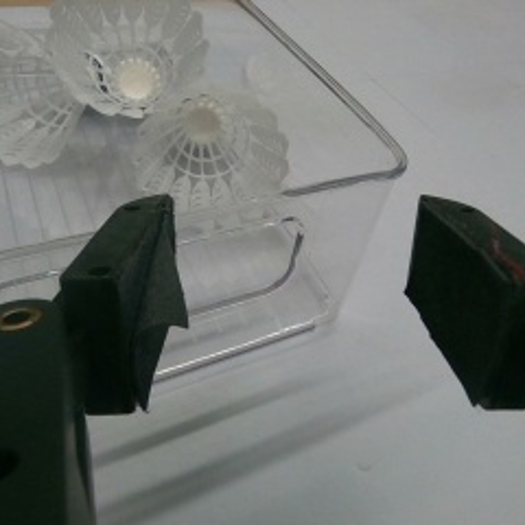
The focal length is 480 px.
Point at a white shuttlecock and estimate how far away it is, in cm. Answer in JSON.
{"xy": [125, 44], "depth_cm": 21.9}
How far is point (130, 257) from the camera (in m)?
0.081
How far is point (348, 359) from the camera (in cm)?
18.2
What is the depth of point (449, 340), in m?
0.095
